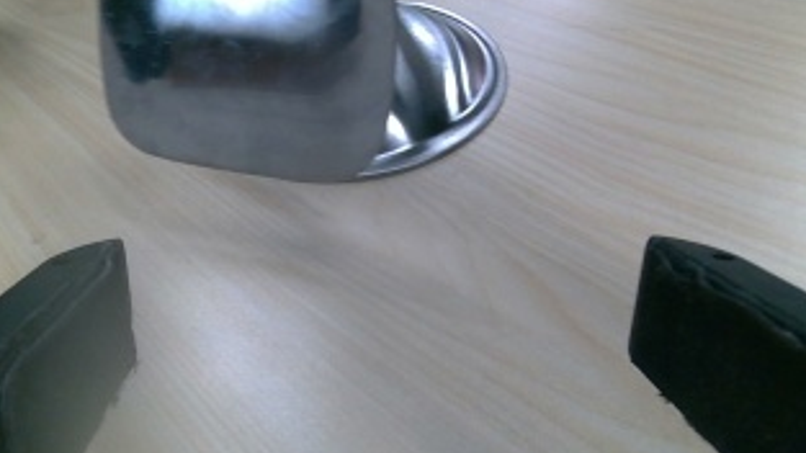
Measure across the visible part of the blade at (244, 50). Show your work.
Physical span: about 7.6 cm
Edges: (104, 50), (392, 50)
Apparent span = 392 - 104 = 288 px
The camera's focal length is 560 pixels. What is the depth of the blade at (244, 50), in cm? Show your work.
Depth = focal length * physical span / apparent span = 560 * 7.6 / 288 = 14.8 cm
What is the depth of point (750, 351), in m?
0.072
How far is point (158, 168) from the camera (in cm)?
23.8
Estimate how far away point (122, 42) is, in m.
0.145
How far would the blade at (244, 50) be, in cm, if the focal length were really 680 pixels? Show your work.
Depth = focal length * physical span / apparent span = 680 * 7.6 / 288 = 17.9 cm
